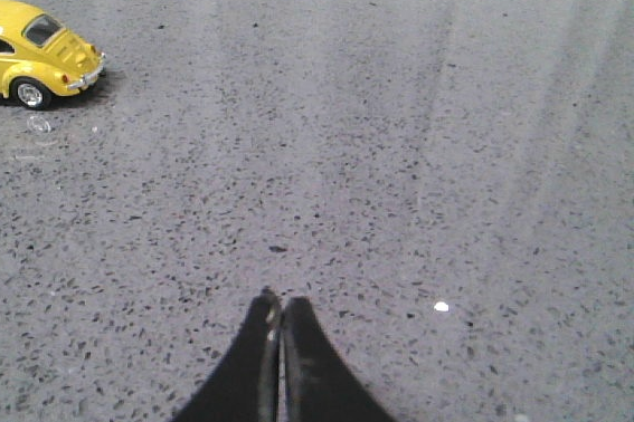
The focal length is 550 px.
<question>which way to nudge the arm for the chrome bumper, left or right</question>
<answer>Left</answer>
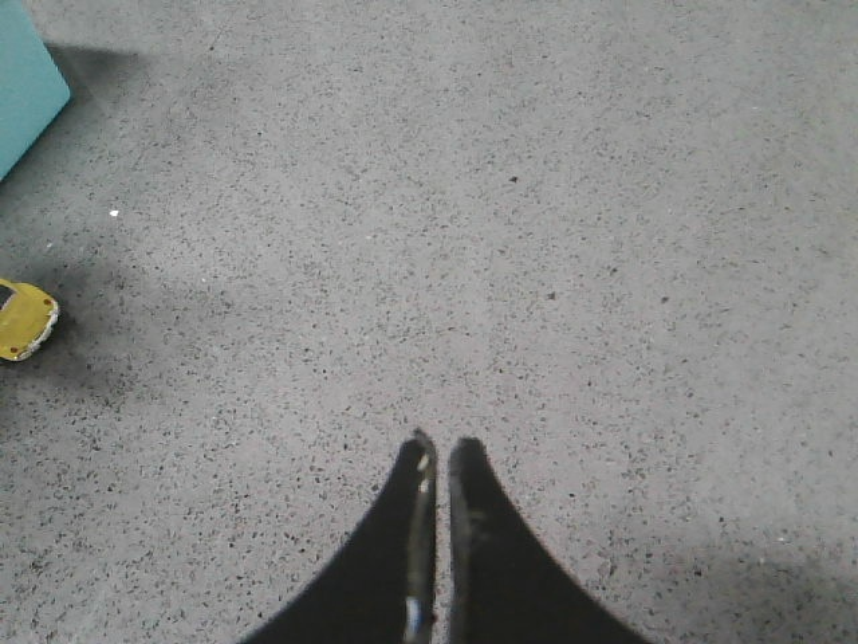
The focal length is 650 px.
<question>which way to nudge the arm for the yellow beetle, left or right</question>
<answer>Left</answer>
